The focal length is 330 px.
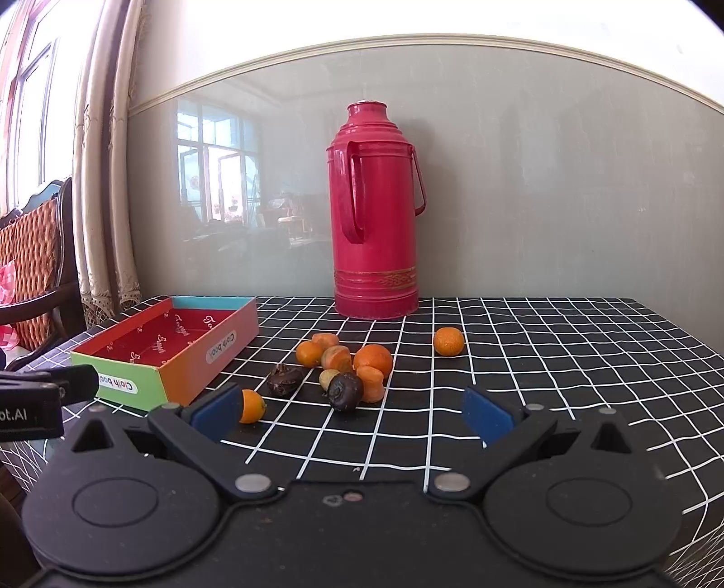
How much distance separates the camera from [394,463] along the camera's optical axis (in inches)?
9.03

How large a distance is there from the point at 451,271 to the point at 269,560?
25.00 inches

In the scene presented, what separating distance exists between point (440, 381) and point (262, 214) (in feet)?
1.72

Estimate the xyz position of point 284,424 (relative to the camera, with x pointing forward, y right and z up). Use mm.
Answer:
(282, -62, -105)

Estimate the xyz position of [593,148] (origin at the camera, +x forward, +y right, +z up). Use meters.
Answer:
(0.495, 0.484, 0.320)

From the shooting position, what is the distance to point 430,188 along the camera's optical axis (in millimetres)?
597

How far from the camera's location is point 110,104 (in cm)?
57.2

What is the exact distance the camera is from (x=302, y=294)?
2.318ft

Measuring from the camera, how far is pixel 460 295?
0.64 m

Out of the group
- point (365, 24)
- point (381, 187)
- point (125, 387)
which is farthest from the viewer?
point (365, 24)

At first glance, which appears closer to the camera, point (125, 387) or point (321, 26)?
point (125, 387)

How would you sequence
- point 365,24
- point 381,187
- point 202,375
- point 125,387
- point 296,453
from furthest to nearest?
point 365,24 → point 381,187 → point 202,375 → point 125,387 → point 296,453

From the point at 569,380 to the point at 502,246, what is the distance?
35.3 cm

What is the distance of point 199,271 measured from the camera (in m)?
0.75

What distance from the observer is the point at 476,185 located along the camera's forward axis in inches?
22.73

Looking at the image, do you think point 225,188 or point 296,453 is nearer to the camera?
point 296,453

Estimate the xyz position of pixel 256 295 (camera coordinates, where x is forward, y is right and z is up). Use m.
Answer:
(0.732, -0.218, 0.025)

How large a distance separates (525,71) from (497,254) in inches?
15.45

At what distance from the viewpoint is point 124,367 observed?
27.2 cm

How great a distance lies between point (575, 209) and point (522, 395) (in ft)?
1.51

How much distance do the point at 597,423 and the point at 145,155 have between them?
982 mm

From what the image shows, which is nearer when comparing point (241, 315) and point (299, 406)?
point (299, 406)

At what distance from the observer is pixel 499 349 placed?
15.80 inches
